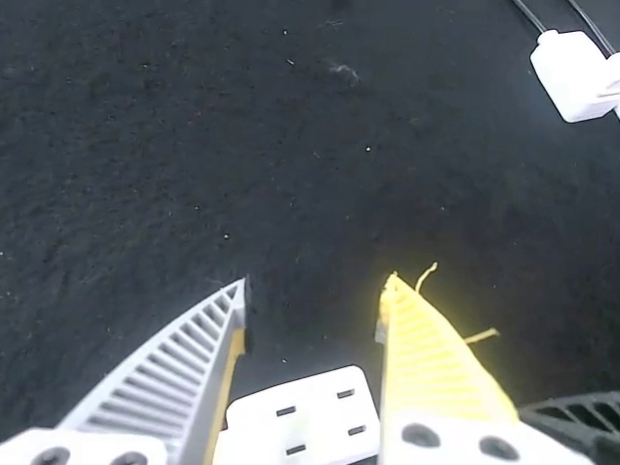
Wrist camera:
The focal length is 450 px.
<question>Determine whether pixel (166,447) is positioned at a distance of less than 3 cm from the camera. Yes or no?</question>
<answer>no</answer>
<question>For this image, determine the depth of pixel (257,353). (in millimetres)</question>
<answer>170 mm</answer>
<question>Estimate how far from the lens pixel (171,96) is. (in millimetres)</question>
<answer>214 mm</answer>
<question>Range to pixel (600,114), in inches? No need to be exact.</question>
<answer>10 in</answer>
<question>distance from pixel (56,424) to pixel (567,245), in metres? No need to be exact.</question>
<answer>0.22 m</answer>
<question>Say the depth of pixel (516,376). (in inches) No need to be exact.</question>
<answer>7 in</answer>
